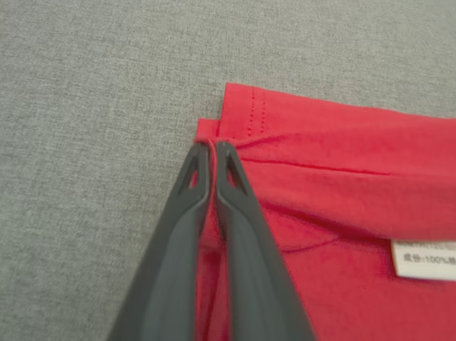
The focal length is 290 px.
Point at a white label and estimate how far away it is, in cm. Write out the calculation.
Pixel: (432, 260)
Edge pixels: (431, 279), (432, 241)
Size in the image = sqrt((432 - 431)**2 + (279 - 241)**2) = 38 px
Actual size ~ 1.4 cm
Depth = focal length * actual size / size in the image = 290 * 1.4 / 38 = 10.7 cm
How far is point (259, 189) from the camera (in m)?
0.111
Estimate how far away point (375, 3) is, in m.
0.224
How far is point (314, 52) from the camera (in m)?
0.176
